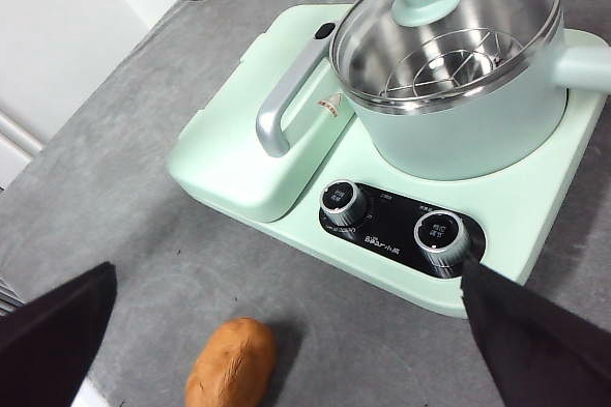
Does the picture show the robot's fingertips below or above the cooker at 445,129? below
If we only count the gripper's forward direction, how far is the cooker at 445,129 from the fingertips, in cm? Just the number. 18.8
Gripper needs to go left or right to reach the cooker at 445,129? right
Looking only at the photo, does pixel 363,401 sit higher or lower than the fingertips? lower
